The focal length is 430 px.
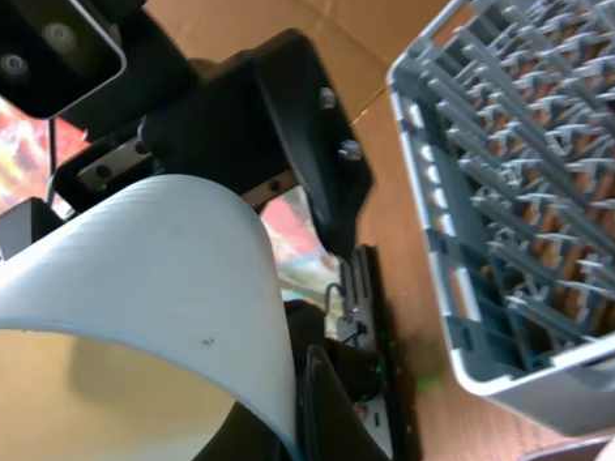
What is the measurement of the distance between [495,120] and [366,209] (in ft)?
0.786

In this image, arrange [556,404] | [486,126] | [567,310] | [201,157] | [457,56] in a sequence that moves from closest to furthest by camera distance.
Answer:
[201,157] → [556,404] → [567,310] → [486,126] → [457,56]

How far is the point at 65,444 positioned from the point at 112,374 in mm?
21

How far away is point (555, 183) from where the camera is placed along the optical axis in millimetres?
418

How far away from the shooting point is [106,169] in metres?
0.170

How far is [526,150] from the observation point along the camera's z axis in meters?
0.459

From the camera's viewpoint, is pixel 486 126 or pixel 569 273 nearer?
pixel 569 273

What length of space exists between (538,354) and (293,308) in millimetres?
232

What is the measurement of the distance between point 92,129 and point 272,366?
0.139 m

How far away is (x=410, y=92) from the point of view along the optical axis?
23.44 inches

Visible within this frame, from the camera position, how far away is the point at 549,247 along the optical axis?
40.4cm

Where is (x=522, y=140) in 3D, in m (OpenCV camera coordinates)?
(0.208, -0.087, 0.417)

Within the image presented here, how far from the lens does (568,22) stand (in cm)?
49.5

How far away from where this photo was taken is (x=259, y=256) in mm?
112

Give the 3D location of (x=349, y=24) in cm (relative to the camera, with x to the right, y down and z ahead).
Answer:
(7.2, -36.0, 73.9)

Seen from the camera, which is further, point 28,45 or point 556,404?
point 556,404

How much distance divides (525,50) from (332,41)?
0.345 metres

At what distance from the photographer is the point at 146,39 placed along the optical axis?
0.499ft

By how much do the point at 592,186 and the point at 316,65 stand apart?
1.174 ft

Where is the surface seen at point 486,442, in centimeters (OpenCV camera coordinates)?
(15.8, 18.7, 38.0)

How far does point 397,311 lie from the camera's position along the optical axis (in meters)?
0.541

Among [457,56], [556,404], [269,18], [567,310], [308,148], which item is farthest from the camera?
[269,18]

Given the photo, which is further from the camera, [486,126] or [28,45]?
[486,126]
